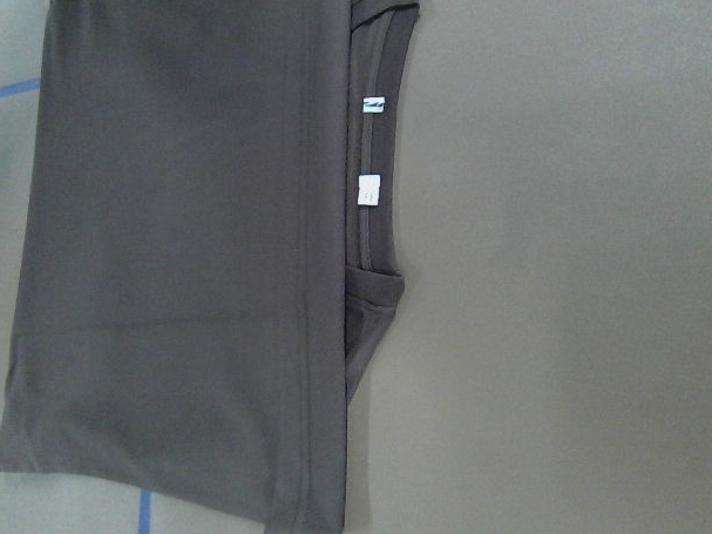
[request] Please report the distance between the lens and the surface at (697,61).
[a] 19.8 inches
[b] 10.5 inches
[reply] [b] 10.5 inches
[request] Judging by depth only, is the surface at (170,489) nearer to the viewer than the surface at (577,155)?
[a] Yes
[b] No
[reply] [b] No
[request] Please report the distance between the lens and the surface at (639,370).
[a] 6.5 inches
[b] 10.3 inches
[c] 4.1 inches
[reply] [b] 10.3 inches
